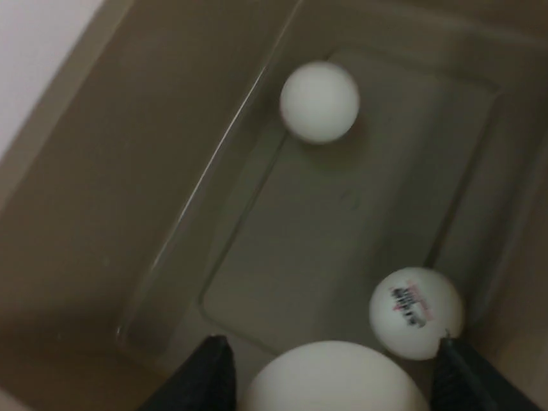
The physical width of the plain ball near (319, 101) comes out to 1.6 inches.
Of the held ball near (334, 403) and the plain ball near (319, 101), the camera is farther from the plain ball.
The estimated depth of the logo ball near (415, 312) from the camera is 10.2 inches.
